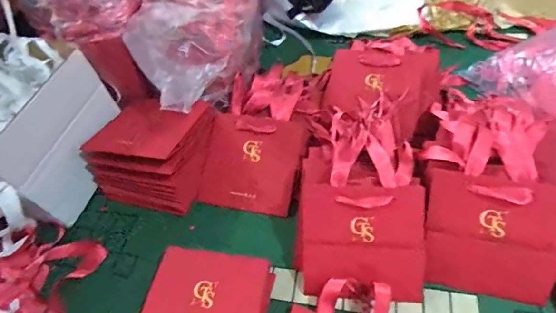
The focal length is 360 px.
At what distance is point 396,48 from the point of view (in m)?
0.580

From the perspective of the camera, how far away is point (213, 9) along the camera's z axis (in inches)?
19.55

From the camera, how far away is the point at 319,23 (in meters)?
0.715

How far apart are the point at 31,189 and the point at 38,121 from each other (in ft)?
0.290

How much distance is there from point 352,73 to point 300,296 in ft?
1.110

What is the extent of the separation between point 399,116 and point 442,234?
0.606 ft

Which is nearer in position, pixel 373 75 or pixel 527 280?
pixel 527 280

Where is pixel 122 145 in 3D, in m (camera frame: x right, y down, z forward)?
(-0.206, -0.015, 0.484)

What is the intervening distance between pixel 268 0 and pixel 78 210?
1.646 ft

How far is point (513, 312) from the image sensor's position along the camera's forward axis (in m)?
0.400

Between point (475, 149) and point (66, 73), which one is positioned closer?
point (475, 149)

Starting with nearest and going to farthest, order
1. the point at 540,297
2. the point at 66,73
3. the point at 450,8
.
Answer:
the point at 540,297 → the point at 66,73 → the point at 450,8

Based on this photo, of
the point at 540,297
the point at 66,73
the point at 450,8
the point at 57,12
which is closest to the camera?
the point at 540,297

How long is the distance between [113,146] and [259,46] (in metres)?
0.324

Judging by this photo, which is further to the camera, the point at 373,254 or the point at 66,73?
the point at 66,73

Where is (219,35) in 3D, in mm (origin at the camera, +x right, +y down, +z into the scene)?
(-78, -161, 482)

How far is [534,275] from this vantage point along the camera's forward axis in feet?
1.312

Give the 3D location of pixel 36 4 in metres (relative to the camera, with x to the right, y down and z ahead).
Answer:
(-0.332, -0.209, 0.505)

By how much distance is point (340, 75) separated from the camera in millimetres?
565

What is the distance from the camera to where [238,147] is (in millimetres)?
535

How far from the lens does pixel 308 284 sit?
0.430 m

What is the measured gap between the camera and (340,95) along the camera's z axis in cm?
55.3

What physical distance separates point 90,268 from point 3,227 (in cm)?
11.7
